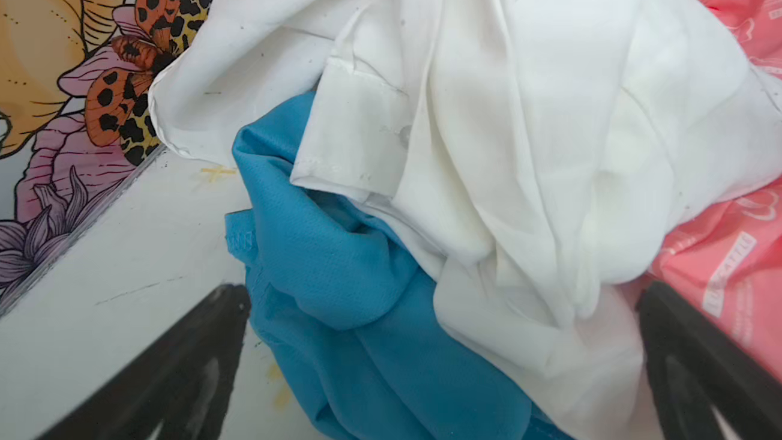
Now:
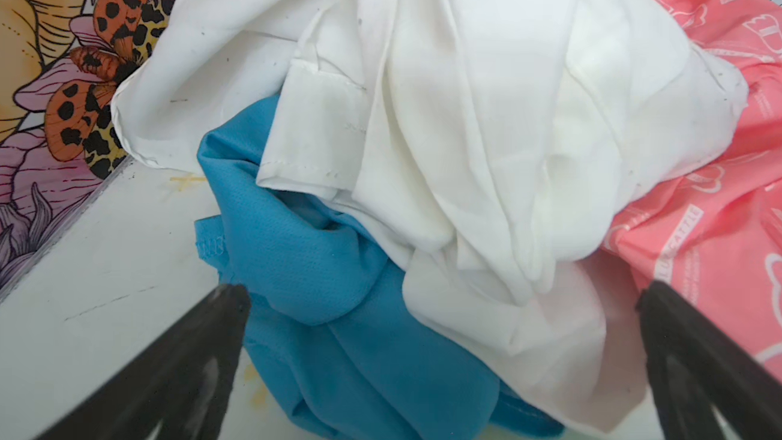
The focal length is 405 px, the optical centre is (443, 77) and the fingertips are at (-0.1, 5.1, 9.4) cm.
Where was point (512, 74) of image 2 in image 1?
[566, 84]
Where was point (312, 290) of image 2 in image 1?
[340, 294]
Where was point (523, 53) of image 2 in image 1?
[578, 63]
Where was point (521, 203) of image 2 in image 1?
[570, 220]
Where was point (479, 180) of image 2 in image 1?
[526, 193]
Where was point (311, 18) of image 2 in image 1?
[350, 17]
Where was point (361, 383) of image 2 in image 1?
[387, 393]
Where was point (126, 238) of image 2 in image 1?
[157, 226]
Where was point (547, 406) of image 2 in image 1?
[579, 435]
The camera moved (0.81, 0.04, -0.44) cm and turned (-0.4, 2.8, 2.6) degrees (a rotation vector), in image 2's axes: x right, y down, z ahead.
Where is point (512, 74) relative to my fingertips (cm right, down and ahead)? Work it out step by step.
Match in image 1: (566, 84)
Lens distortion: small
Without the rotation = (566, 84) rotated by (0.4, -2.8, -2.6) degrees = (545, 76)
Disparity in x = 545 - 512 = 33 px
Pixels from centre = 545 - 443 = 102 px
Depth = (focal length × move right - pixels from centre × move ahead) / disparity = (405 × 0.81 - 102 × (-0.44)) / 33 = (328.05 - (-44.88)) / 33 = 372.93 / 33 = 11.3 cm
Right of the camera = (x - centre x) × depth / focal length = (512 - 443) × 11.3 / 405 = 1.9 cm
Down from the camera = (y - centre y) × depth / focal length = (74 - 77) × 11.3 / 405 = -0.1 cm
From the fingertips = (right, down, depth) - fingertips = (1.9, -0.1, 11.3) - (-0.1, 5.1, 9.4) = (2.0, -5.2, 1.9) cm
If I closed now, would that point be between the fingertips? no
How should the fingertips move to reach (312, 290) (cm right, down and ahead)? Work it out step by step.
Match in image 1: (340, 294)
Lens distortion: small
Without the rotation = (340, 294) rotated by (0.4, -2.8, -2.6) degrees = (329, 298)
Disparity in x = 329 - 312 = 17 px
Pixels from centre = 329 - 443 = -114 px
Depth = (focal length × move right - pixels from centre × move ahead) / disparity = (405 × 0.81 - (-114) × (-0.44)) / 17 = (328.05 - 50.16) / 17 = 277.89 / 17 = 16.3 cm
Right of the camera ≈ -5.3 cm
Down from the camera ≈ 8.1 cm
From the fingertips = (right, down, depth) - fingertips = (-5.3, 8.1, 16.3) - (-0.1, 5.1, 9.4) = (-5.2, 3.0, 6.9) cm
If I closed now, would that point be between the fingertips? no
